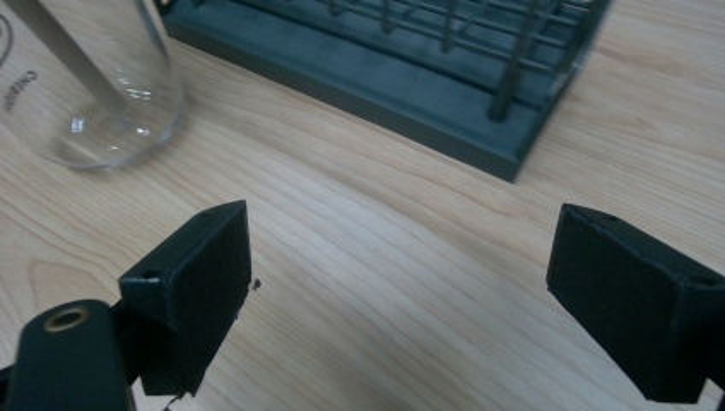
**Which sits further from the lens, the spot at column 147, row 288 or the spot at column 69, row 223?**
The spot at column 69, row 223

**For this image, is the camera closer to the spot at column 171, row 281 or not, when compared with the spot at column 294, row 17?**
Yes

**ok so the spot at column 548, row 334 and the spot at column 457, row 72, which one is further away from the camera in this shot**
The spot at column 457, row 72

**In this picture, how far from the camera is the spot at column 570, row 372? I need it in centimetres.**
Around 12.5 cm

**If you measured straight from the spot at column 147, row 288 to the spot at column 69, row 223 with a ruler, what would you get? I need it in centimetres.**
Around 13.3 cm

